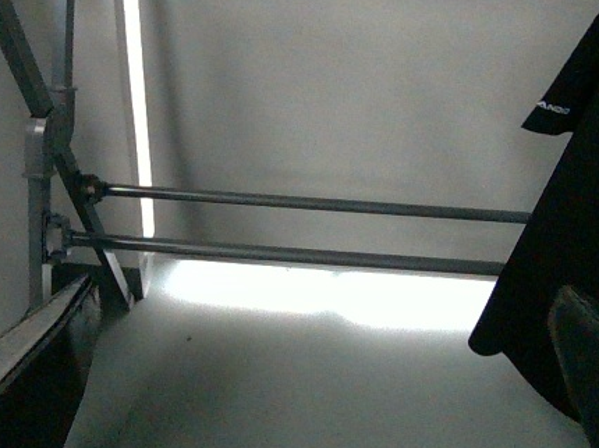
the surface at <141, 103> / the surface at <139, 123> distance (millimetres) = 50
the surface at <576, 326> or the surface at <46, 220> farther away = surface at <46, 220>
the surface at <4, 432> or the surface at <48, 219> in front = surface at <4, 432>
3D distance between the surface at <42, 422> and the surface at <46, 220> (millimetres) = 914
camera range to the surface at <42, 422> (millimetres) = 80
